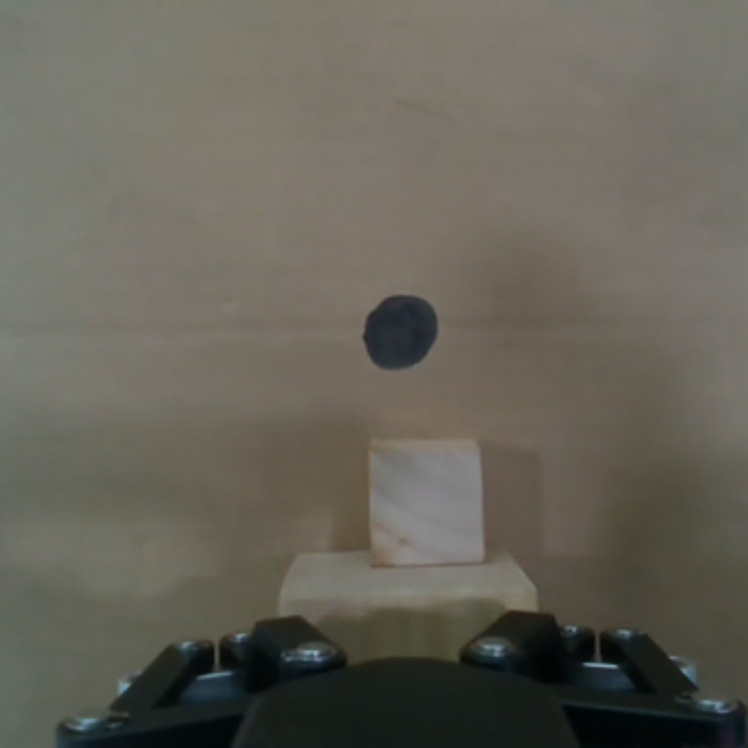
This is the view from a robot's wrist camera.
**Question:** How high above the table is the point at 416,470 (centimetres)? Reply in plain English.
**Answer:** The point at 416,470 is 7.6 centimetres above the table.

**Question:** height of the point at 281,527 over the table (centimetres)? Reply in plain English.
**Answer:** The point at 281,527 is 0.0 centimetres above the table.

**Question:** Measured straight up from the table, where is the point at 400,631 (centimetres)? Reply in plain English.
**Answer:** Relative to the table, the height of the point at 400,631 is 9.8 centimetres.

